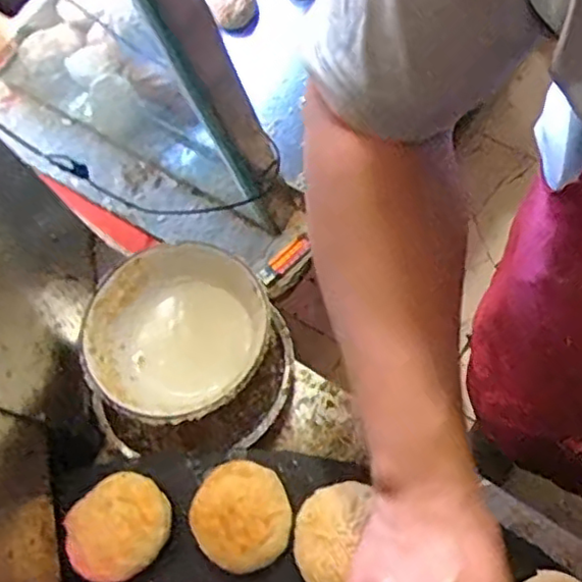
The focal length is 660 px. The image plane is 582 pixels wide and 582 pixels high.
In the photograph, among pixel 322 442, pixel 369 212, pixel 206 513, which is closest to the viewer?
pixel 369 212

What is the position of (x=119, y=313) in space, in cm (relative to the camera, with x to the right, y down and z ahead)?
(-14.1, 2.0, 59.2)

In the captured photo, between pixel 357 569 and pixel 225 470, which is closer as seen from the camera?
pixel 357 569

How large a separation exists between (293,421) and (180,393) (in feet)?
0.322

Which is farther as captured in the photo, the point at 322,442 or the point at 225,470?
the point at 322,442

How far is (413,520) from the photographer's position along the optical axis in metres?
0.360

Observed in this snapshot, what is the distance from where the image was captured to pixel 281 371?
602 mm

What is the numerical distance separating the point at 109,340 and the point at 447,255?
1.047 ft

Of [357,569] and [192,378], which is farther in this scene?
[192,378]

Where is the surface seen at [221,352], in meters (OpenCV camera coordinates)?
(-0.060, 0.056, 0.617)

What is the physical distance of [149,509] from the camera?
0.515 m

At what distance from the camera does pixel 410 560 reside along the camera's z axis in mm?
352

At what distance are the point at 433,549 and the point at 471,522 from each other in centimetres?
2.5

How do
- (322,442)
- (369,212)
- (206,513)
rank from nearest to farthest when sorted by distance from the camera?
1. (369,212)
2. (206,513)
3. (322,442)

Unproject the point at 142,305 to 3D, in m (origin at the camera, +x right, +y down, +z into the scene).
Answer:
(-0.125, 0.013, 0.604)

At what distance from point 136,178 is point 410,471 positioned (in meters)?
0.687

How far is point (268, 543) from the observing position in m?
0.488

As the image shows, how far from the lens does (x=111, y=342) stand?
0.583 metres

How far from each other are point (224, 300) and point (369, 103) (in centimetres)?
33.3

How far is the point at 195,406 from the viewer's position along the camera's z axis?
538 millimetres

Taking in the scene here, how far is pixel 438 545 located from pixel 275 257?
0.543 metres

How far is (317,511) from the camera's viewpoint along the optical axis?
1.631 ft

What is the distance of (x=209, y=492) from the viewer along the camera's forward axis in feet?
1.656
